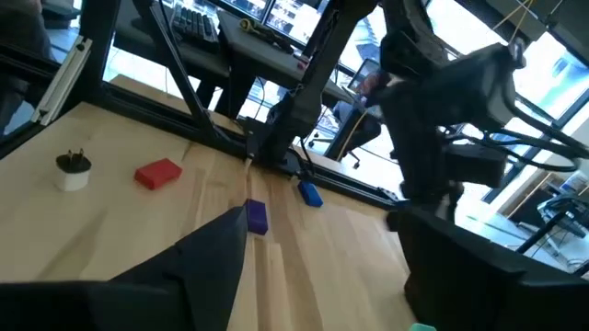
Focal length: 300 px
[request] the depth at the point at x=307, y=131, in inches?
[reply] 23.8 in
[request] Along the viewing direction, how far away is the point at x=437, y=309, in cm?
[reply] 8.3 cm
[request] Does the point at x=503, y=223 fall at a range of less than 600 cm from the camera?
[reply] yes
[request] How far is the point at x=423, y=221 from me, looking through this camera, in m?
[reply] 0.090 m
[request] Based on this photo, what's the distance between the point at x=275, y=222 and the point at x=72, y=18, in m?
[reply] 3.097 m
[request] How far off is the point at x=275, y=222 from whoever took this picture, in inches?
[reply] 19.6 in
